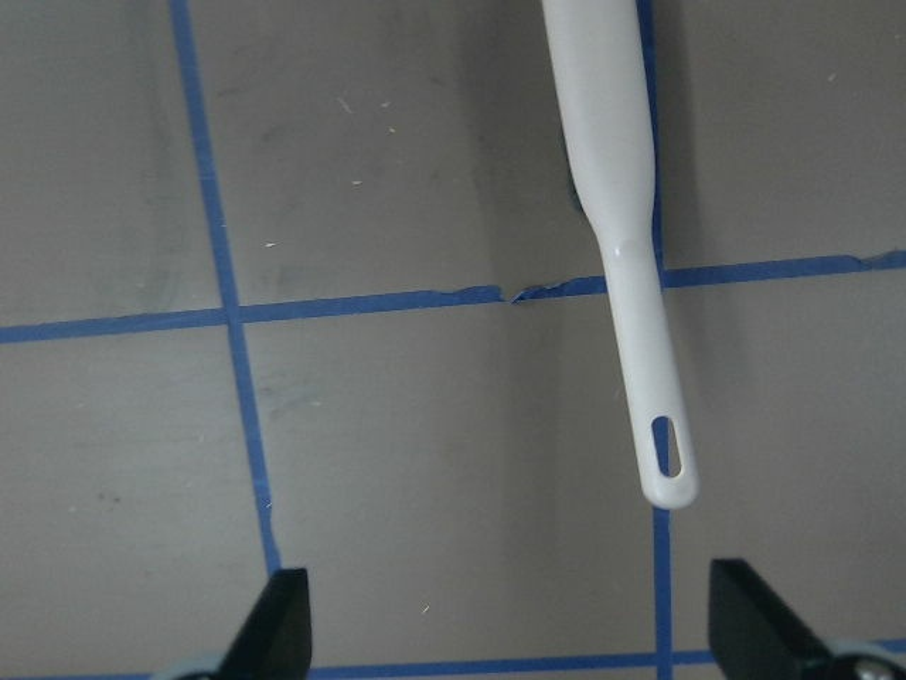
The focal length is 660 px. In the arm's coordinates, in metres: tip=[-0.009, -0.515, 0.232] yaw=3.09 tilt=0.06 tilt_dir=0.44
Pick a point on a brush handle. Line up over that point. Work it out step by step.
Brush handle: pixel (592, 34)
Where the gripper would land: (499, 392)
Offset right in the image ≈ 0.043 m
Offset up in the image ≈ 0.171 m
Image right, in the arm's axes = (cos(yaw), sin(yaw)) = (cos(3.09), sin(3.09)) = (-0.999, 0.052)
Image up, in the arm's axes = (-sin(yaw), cos(yaw)) = (-0.052, -0.999)
Move = offset right · image right + offset up · image up = 0.043 · (-0.999, 0.052) + 0.171 · (-0.052, -0.999) = (-0.052, -0.169) m
Goal = tip + move = (-0.009, -0.515) + (-0.052, -0.169) = (-0.061, -0.684) m
Distance to move = √((-0.052)² + (-0.169)²) = 0.177 m
Lined up already (within 0.02 m)? 0.177 ≥ 0.02, so no
